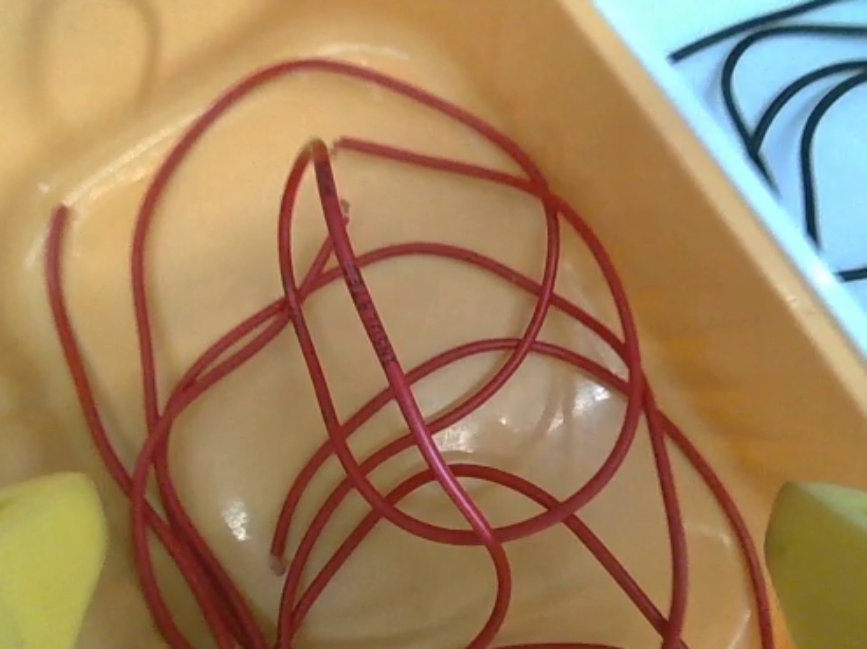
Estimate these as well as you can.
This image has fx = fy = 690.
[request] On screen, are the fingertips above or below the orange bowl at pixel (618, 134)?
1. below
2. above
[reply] 1
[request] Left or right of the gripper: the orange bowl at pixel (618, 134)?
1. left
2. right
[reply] 2
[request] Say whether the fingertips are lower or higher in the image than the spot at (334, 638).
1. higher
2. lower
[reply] 1
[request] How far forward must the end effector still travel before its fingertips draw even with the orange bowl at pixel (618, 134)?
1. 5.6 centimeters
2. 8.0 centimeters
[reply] 2
